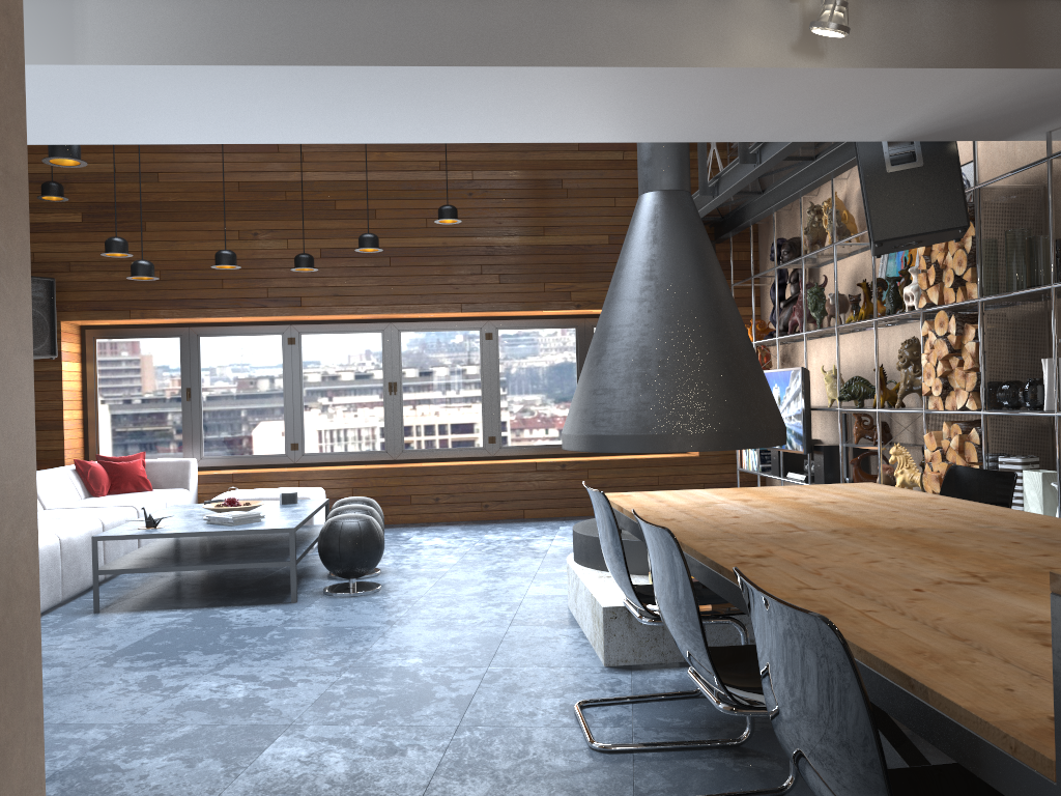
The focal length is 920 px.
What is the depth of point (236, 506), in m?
6.053
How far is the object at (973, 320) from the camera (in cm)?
486.1
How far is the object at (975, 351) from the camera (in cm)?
473.3
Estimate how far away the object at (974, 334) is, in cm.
477.0
